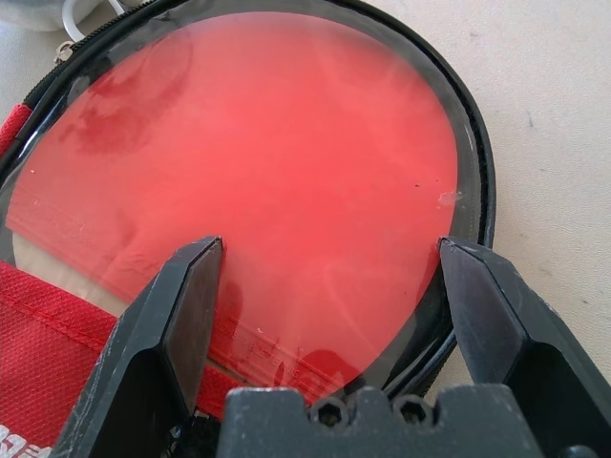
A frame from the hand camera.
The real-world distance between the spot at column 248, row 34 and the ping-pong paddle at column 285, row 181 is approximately 3.1 inches.
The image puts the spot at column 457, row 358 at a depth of 4.8 inches.
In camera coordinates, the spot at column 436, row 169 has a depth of 5.9 inches.
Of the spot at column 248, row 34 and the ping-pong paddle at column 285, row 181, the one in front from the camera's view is the ping-pong paddle at column 285, row 181.
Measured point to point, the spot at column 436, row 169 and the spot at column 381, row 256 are 1.8 inches apart.
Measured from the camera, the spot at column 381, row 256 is 5.3 inches away.
